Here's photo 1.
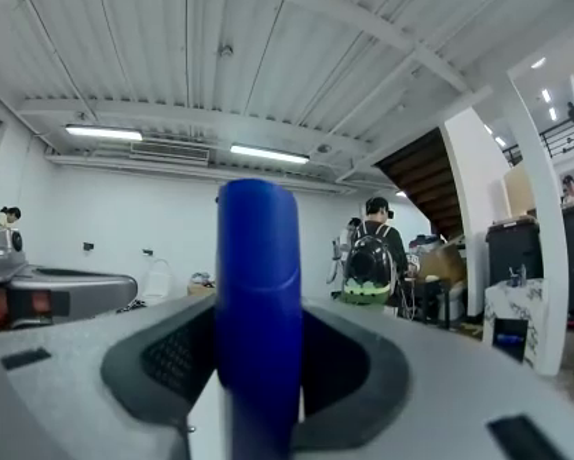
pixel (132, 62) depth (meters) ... 1.3
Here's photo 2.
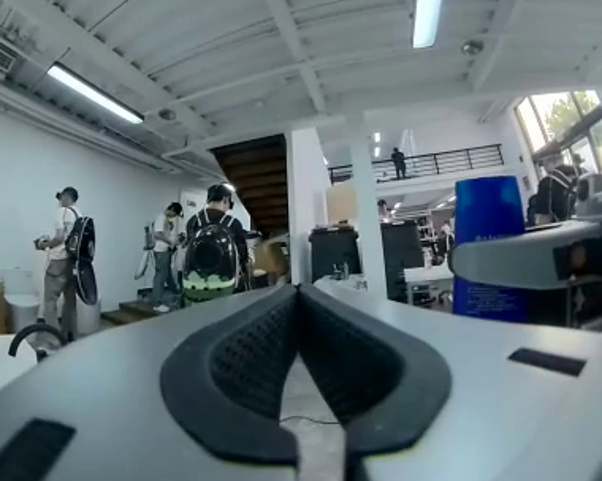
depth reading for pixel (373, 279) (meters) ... 2.4
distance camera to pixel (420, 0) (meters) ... 0.9
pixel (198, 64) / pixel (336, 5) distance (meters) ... 1.4
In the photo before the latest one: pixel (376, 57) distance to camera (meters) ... 1.5
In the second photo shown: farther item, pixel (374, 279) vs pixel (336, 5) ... pixel (374, 279)
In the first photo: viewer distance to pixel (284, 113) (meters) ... 2.3
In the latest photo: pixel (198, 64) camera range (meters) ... 1.7
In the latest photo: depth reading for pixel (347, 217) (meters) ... 4.3
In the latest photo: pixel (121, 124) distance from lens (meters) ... 2.6
